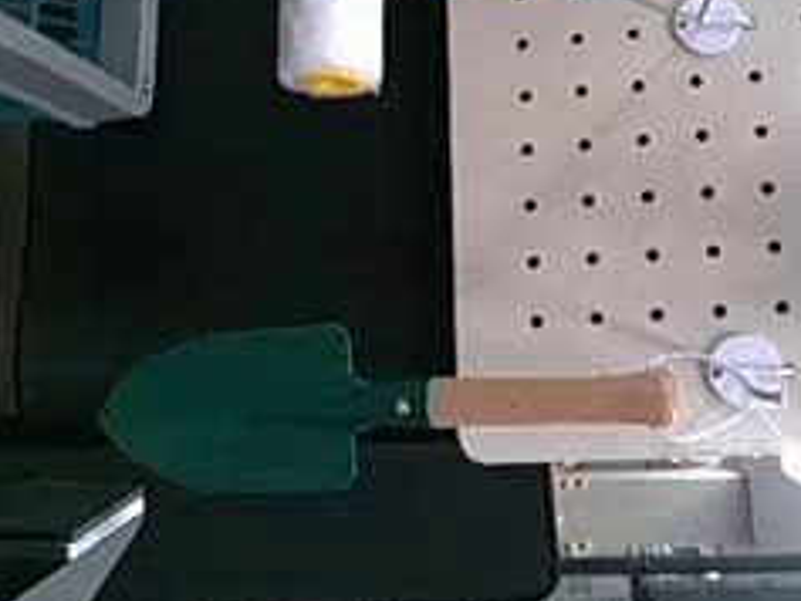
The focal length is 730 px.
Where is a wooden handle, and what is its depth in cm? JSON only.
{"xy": [468, 400], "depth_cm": 26.5}
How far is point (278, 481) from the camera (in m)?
0.272
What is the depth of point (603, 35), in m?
0.381
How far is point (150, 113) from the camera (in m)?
0.428
